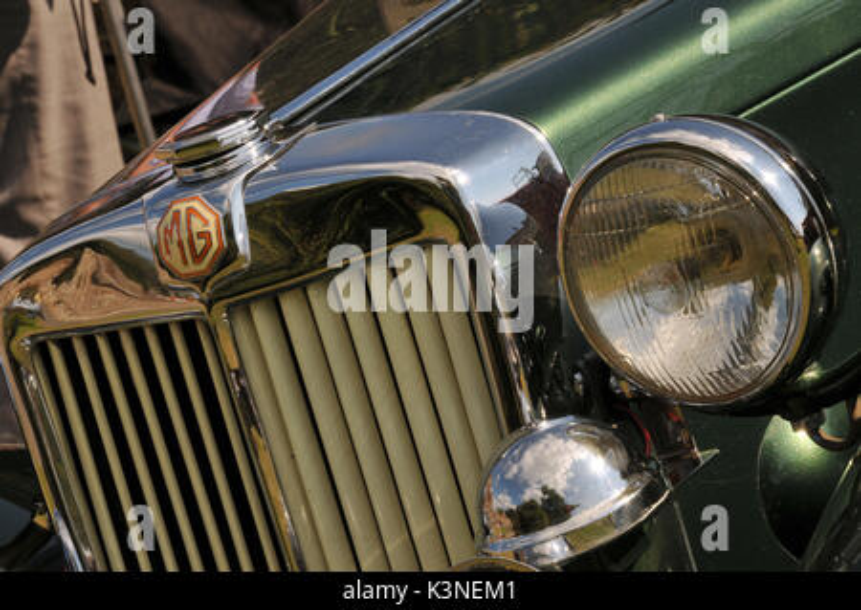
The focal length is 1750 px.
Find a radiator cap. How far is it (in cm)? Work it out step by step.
Location: (213, 146)
Opposite edges: (165, 161), (261, 130)
Apparent size = √((261 - 165)² + (161 - 130)²) = 101 px
Physical size ≈ 7.5 cm
Distance from the camera = focal length · physical size / apparent size = 1750 · 7.5 / 101 = 130.0 cm
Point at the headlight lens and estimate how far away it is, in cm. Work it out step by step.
Location: (685, 266)
Opposite edges: (628, 136), (747, 396)
Apparent size = √((747 - 628)² + (396 - 136)²) = 286 px
Physical size ≈ 18.0 cm
Distance from the camera = focal length · physical size / apparent size = 1750 · 18.0 / 286 = 110.1 cm
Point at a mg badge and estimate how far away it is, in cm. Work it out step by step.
Location: (190, 238)
Opposite edges: (190, 197), (190, 278)
Apparent size = 278 - 197 = 81 px
Physical size ≈ 5.8 cm
Distance from the camera = focal length · physical size / apparent size = 1750 · 5.8 / 81 = 125.3 cm
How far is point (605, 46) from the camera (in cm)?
127.4
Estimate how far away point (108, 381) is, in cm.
140.8
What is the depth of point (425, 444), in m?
1.269
